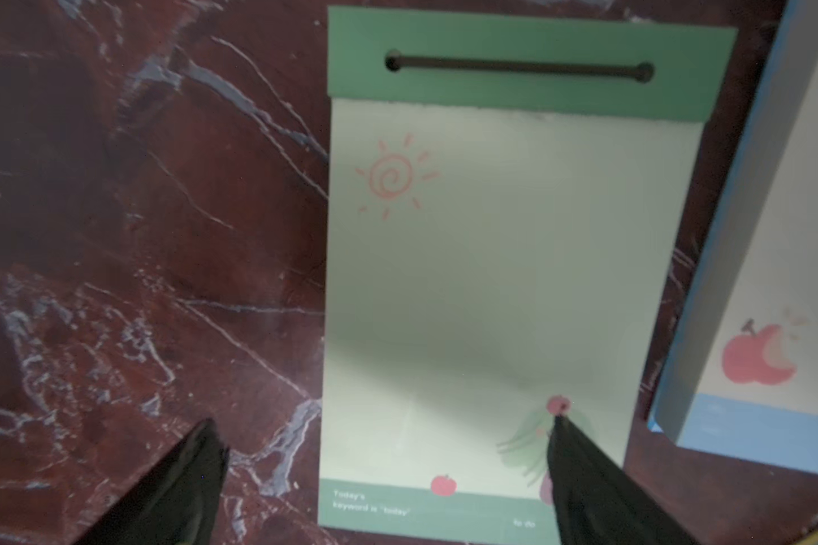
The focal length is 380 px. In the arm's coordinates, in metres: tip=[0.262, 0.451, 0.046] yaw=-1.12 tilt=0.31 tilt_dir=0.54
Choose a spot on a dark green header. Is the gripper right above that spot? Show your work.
Dark green header: pixel (687, 53)
Spot straight below the gripper: (386, 392)
Offset right in the image ~ 0.068 m
Offset up in the image ~ 0.088 m
Image right, in the arm's axes = (cos(yaw), sin(yaw)) = (cos(-1.12), sin(-1.12)) = (0.436, -0.900)
Image up, in the arm's axes = (-sin(yaw), cos(yaw)) = (0.900, 0.436)
Move = offset right * image right + offset up * image up = 0.068 * (0.436, -0.900) + 0.088 * (0.900, 0.436) = (0.109, -0.023) m
Target = tip + move = (0.262, 0.451) + (0.109, -0.023) = (0.371, 0.428) m
Length of the move = sqrt(0.109**2 + (-0.023)**2) = 0.111 m
Lined up (within 0.02 m)? 0.111 >= 0.02, so no
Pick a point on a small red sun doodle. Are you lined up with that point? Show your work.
Small red sun doodle: pixel (393, 176)
Spot straight below the gripper: (386, 392)
Offset right in the image ~ 0.001 m
Offset up in the image ~ 0.060 m
Image right, in the arm's axes = (cos(yaw), sin(yaw)) = (cos(-1.12), sin(-1.12)) = (0.436, -0.900)
Image up, in the arm's axes = (-sin(yaw), cos(yaw)) = (0.900, 0.436)
Move = offset right * image right + offset up * image up = 0.001 * (0.436, -0.900) + 0.060 * (0.900, 0.436) = (0.054, 0.025) m
Target = tip + move = (0.262, 0.451) + (0.054, 0.025) = (0.316, 0.476) m
Length of the move = sqrt(0.054**2 + 0.025**2) = 0.060 m
Lined up (within 0.02 m)? 0.060 >= 0.02, so no
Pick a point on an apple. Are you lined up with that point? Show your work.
Apple: pixel (754, 362)
Spot straight below the gripper: (386, 392)
Offset right in the image ~ 0.104 m
Offset up in the image ~ 0.013 m
Image right, in the arm's axes = (cos(yaw), sin(yaw)) = (cos(-1.12), sin(-1.12)) = (0.436, -0.900)
Image up, in the arm's axes = (-sin(yaw), cos(yaw)) = (0.900, 0.436)
Move = offset right * image right + offset up * image up = 0.104 * (0.436, -0.900) + 0.013 * (0.900, 0.436) = (0.057, -0.088) m
Target = tip + move = (0.262, 0.451) + (0.057, -0.088) = (0.319, 0.363) m
Length of the move = sqrt(0.057**2 + (-0.088)**2) = 0.105 m
Lined up (within 0.02 m)? 0.105 >= 0.02, so no
